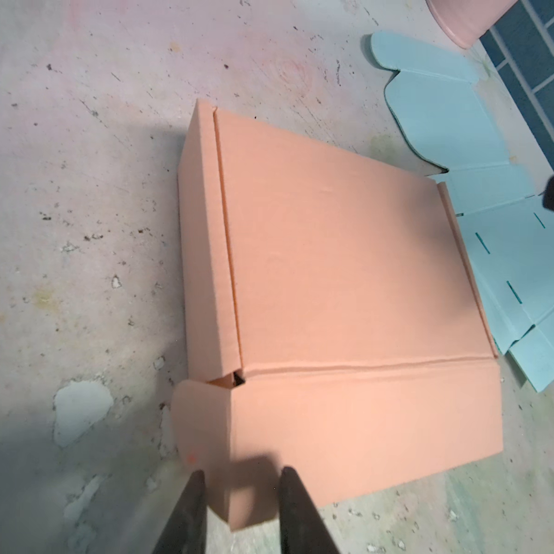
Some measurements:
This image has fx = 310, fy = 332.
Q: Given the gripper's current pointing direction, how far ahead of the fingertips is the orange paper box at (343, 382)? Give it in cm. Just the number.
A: 2.2
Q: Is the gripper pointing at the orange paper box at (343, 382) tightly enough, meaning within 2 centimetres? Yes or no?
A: no
